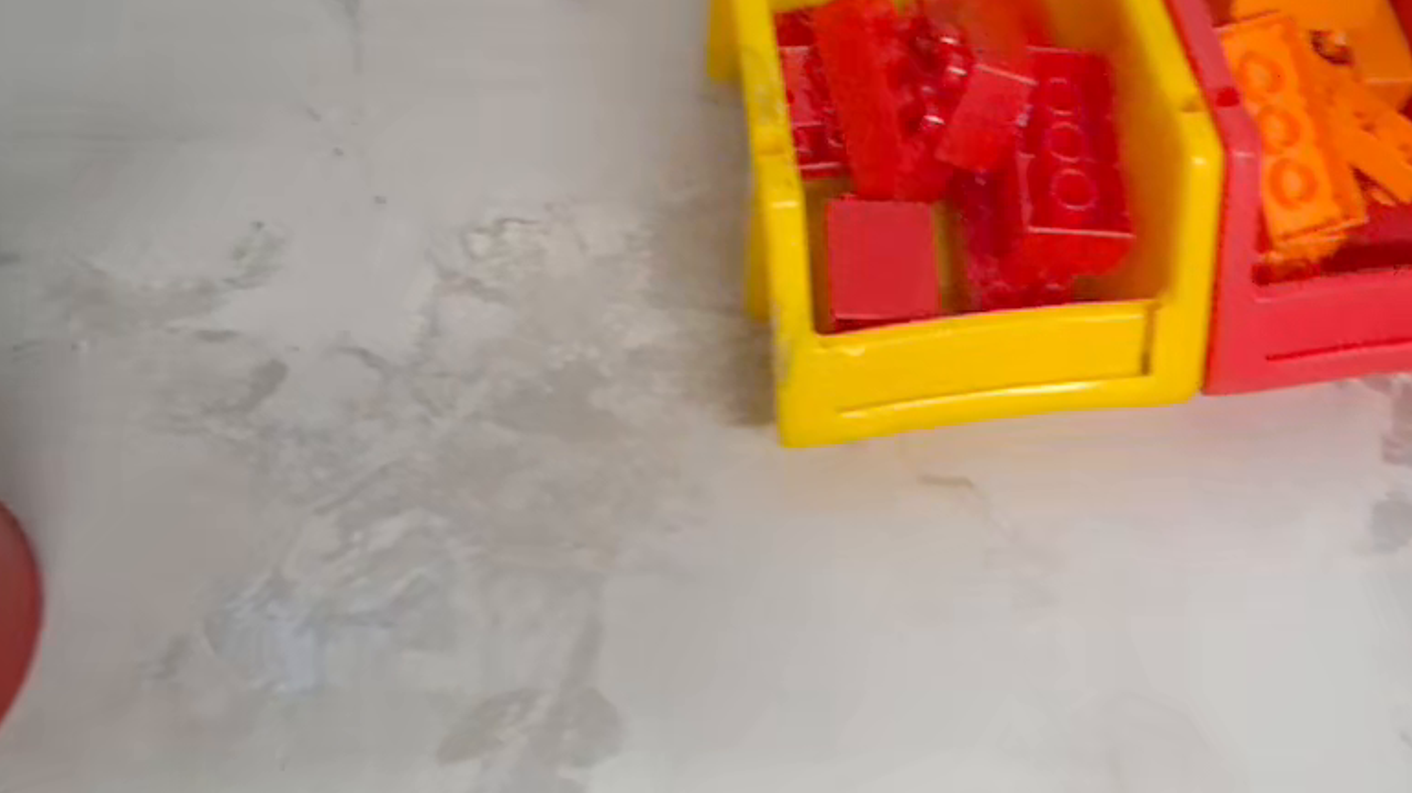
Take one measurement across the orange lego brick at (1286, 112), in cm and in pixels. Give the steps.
True size ≈ 6.2 cm
Edge pixels: (1265, 19), (1315, 234)
Size in pixels = √((1315 − 1265)² + (234 − 19)²) = 221 px
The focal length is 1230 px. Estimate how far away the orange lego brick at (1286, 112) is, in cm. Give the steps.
Depth = focal length × true size / size in pixels = 1230 × 6.2 / 221 = 34.5 cm
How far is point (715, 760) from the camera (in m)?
0.319
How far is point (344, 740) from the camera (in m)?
0.318
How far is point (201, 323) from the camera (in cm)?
37.3
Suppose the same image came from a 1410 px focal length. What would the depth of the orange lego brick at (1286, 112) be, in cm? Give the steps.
Depth = focal length × true size / size in pixels = 1410 × 6.2 / 221 = 39.6 cm
